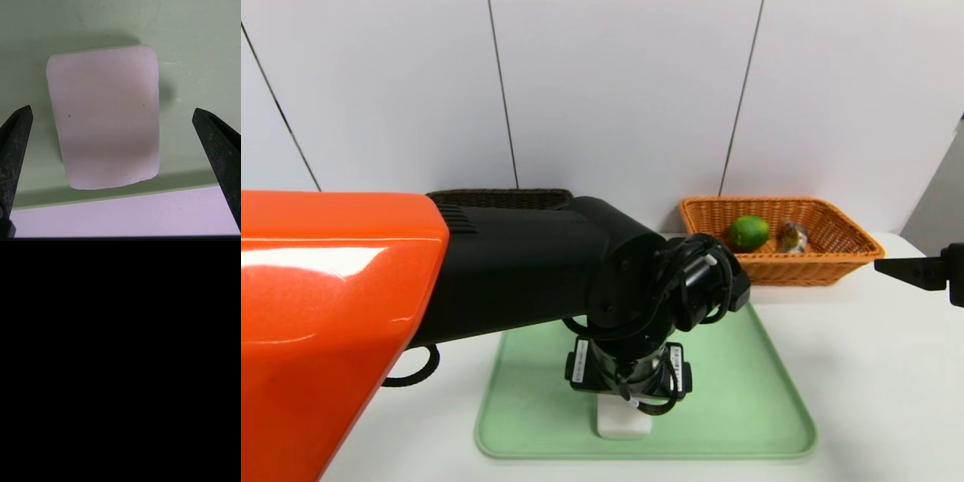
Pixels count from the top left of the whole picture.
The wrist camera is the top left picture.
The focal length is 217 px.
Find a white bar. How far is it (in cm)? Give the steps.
Pixel: (104, 117)
Edges: (99, 49), (117, 187)
Size in the image = sqrt((117 - 99)^2 + (187 - 49)^2) = 139 px
Actual size: about 8.3 cm
Depth = focal length * actual size / size in the image = 217 * 8.3 / 139 = 13.0 cm
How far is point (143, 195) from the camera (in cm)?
17.5
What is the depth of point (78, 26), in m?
0.128
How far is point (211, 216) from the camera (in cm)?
18.5
